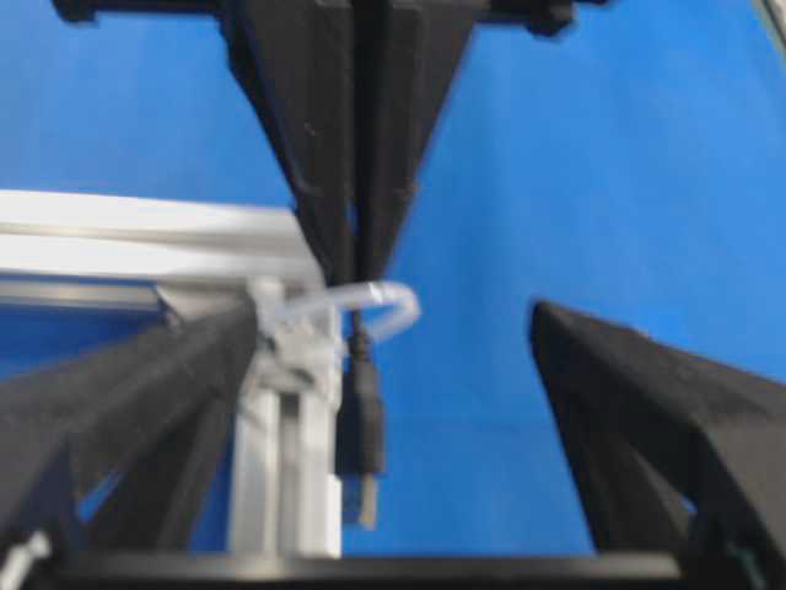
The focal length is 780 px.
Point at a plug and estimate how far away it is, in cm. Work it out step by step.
Pixel: (361, 412)
Edges: (359, 326), (359, 521)
Apparent span = 521 - 326 = 195 px
Physical span: about 4.8 cm
Depth = focal length * physical span / apparent span = 780 * 4.8 / 195 = 19.2 cm
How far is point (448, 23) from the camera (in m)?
0.178
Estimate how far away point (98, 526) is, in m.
0.115
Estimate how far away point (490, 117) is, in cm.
35.0
